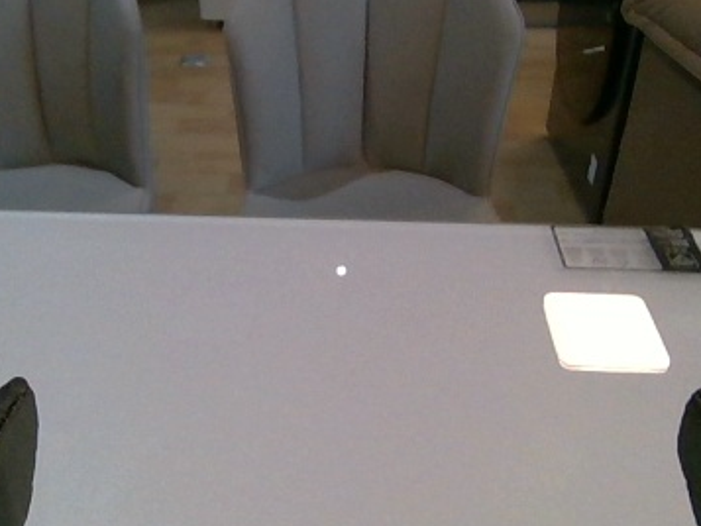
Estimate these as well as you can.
Query: What's the camera's distance to the point at (399, 411)?
1) 0.365 metres 2) 1.001 metres 3) 0.221 metres 4) 0.605 metres
Result: 4
Query: What's the camera's distance to the point at (450, 419)?
1) 0.320 metres 2) 0.600 metres 3) 0.091 metres 4) 0.171 metres
Result: 2
Query: What's the camera's distance to the point at (61, 511)?
1) 0.504 metres 2) 0.782 metres 3) 1.211 metres
Result: 1
Query: What's the camera's distance to the point at (73, 475)?
1) 0.767 metres 2) 0.531 metres
Result: 2
Query: What's the camera's distance to the point at (181, 481)?
1) 0.784 metres 2) 0.362 metres 3) 0.533 metres
Result: 3
